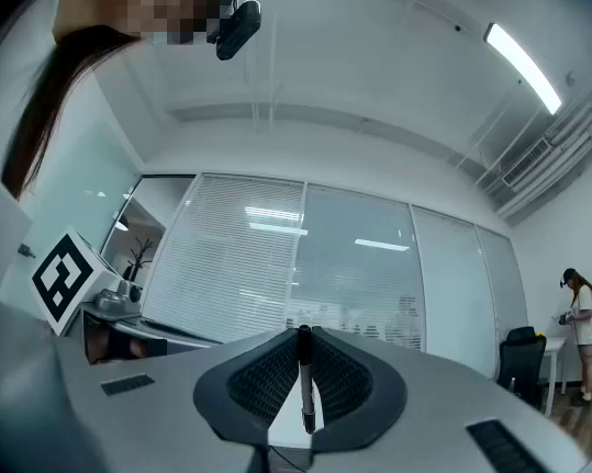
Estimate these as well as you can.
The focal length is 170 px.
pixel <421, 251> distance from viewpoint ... 123.5 centimetres
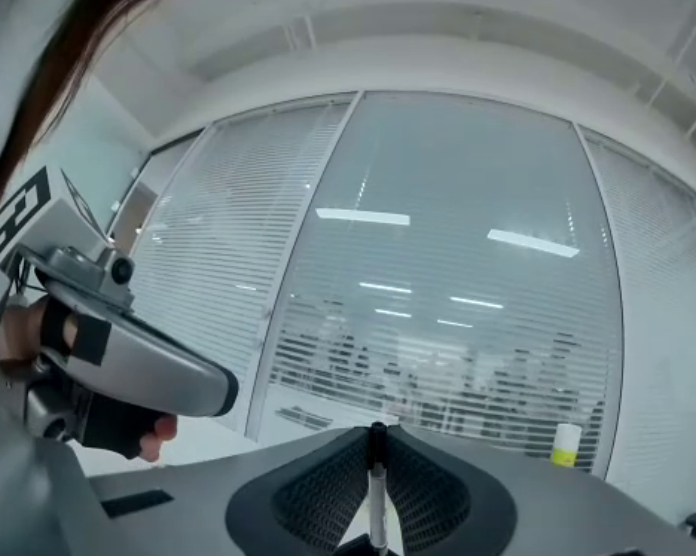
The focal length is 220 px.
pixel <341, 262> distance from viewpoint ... 67.9 centimetres
